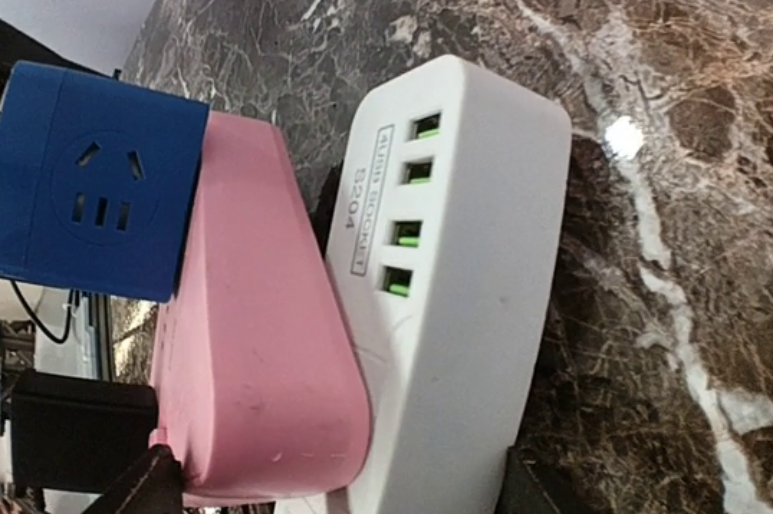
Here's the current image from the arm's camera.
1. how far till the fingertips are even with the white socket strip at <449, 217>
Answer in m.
0.015 metres forward.
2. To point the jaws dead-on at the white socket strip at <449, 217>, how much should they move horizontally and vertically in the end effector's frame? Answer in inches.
It's 0.7 inches right and 2.1 inches up.
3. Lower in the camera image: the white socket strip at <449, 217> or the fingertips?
In the camera image, the fingertips appear lower than the white socket strip at <449, 217>.
